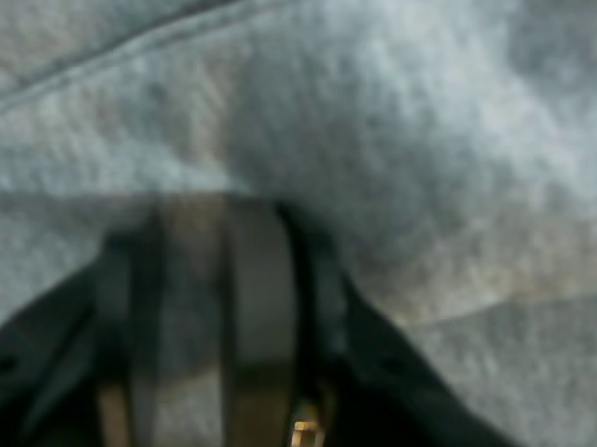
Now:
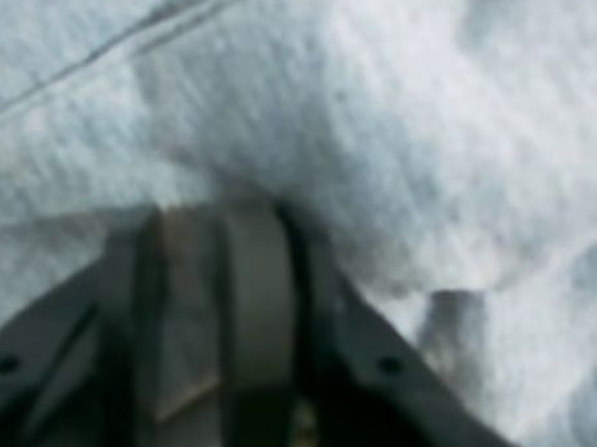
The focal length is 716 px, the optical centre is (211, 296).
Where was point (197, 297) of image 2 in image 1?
moved
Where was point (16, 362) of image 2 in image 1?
on the gripper
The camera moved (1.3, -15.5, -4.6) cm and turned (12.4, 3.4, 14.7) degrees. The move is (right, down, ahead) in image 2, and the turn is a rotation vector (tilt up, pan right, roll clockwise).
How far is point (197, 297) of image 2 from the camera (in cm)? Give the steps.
In image 1: it moved, so can't triangulate
Depth by eye ≈ 10.9 cm
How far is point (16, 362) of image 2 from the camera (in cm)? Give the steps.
In image 1: it moves with the camera, so can't triangulate
Depth by eye ≈ 8.6 cm
